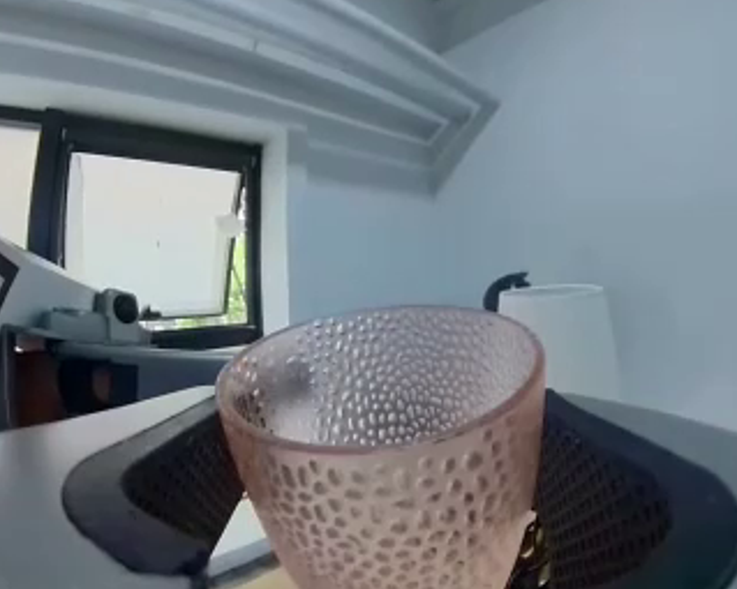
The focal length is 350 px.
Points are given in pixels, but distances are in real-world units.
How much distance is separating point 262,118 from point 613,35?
5.496 feet

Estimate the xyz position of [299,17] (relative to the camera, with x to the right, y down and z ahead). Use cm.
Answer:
(-27.0, -100.1, 101.7)

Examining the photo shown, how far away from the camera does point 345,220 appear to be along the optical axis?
164.9 centimetres

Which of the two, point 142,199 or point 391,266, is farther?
point 391,266

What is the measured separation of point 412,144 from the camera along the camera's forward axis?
193.4cm

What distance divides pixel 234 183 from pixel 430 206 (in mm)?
1128

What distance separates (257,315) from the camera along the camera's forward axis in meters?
1.62

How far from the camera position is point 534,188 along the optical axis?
155.8 centimetres

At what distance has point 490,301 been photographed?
117.7 centimetres

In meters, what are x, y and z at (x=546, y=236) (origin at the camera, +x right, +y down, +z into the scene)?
(0.856, -0.255, 1.547)

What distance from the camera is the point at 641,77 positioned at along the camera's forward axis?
3.530 feet

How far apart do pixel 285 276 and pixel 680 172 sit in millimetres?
1687

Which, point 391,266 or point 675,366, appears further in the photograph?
point 391,266

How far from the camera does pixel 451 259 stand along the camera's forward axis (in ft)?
6.54

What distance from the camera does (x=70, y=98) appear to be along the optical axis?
3.038ft

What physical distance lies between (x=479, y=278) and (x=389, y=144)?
90.5 centimetres

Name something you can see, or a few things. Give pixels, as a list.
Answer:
- pink cup [389, 467]

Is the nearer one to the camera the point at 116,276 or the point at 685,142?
the point at 685,142
